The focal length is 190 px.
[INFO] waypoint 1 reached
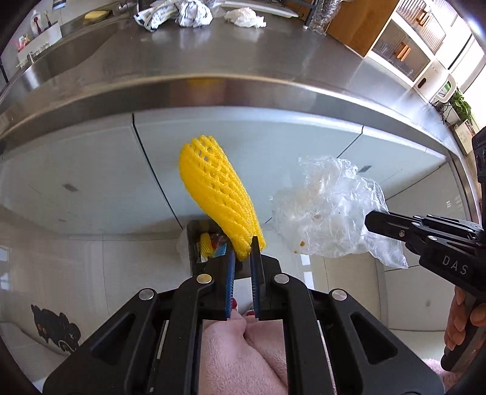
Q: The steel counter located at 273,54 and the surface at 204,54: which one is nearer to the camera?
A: The surface at 204,54
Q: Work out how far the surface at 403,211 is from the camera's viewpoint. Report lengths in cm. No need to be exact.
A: 80 centimetres
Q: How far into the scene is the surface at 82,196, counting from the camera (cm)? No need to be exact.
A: 33 centimetres
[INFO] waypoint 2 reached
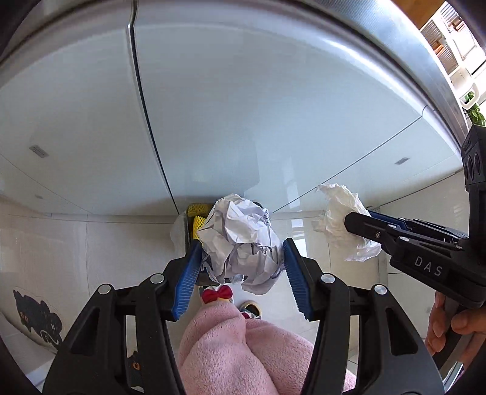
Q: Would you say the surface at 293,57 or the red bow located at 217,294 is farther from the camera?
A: The red bow located at 217,294
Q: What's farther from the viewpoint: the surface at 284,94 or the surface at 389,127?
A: The surface at 389,127
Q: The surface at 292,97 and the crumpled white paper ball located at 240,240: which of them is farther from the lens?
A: The surface at 292,97
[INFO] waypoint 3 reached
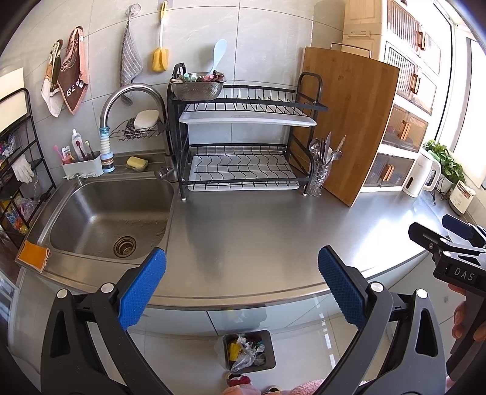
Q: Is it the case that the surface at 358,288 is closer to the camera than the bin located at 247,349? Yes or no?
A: Yes
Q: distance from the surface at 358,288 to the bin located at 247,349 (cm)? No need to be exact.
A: 80 centimetres
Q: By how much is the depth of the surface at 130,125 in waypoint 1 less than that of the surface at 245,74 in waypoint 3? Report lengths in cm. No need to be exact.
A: 36 centimetres
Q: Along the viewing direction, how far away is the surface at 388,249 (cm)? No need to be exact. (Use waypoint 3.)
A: 44 centimetres
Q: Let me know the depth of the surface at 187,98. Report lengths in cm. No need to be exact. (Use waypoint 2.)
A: 16 centimetres
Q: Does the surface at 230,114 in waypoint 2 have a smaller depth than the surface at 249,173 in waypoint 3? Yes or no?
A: Yes
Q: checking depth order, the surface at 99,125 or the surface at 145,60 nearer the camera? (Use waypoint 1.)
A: The surface at 145,60
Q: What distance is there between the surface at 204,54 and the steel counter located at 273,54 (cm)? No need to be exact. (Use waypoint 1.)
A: 9 centimetres
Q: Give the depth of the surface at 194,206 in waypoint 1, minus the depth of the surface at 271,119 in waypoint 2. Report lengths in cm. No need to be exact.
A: 29 centimetres
